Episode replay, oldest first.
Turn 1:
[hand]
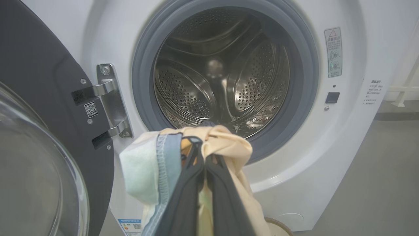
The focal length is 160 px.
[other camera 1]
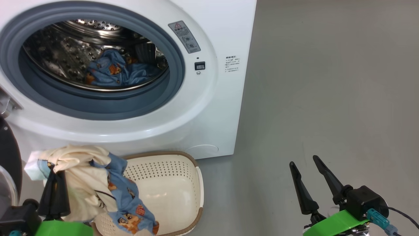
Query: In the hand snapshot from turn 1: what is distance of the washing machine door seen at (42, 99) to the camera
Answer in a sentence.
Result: The distance from the camera to the washing machine door seen at (42, 99) is 0.17 m.
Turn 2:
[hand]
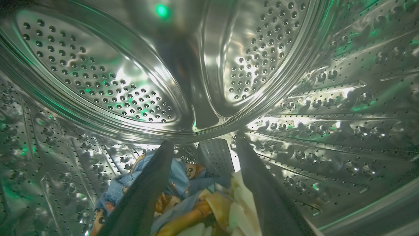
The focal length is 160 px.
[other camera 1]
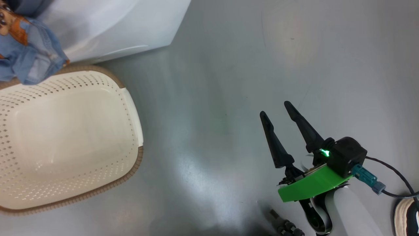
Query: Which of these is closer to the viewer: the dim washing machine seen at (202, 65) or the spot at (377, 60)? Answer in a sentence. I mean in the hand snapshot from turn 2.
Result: Between the spot at (377, 60) and the dim washing machine seen at (202, 65), the nearer to the camera turns out to be the spot at (377, 60).
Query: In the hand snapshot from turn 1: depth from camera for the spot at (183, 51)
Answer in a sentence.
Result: The scene depth at the spot at (183, 51) is 0.55 m.
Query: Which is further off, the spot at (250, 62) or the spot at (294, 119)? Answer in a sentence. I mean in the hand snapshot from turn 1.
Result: Measured from the camera, the farther of the spot at (250, 62) and the spot at (294, 119) is the spot at (250, 62).
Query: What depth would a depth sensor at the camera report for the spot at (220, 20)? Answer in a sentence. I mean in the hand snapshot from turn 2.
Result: From the lens, the spot at (220, 20) is about 0.22 m away.
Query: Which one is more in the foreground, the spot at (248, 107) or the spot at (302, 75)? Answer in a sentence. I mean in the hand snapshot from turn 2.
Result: Looking at the spot at (248, 107) and the spot at (302, 75), what sits nearer the lens is the spot at (302, 75).
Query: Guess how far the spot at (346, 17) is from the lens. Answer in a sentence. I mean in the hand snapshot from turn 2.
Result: The camera sees the spot at (346, 17) at a depth of 0.19 m.
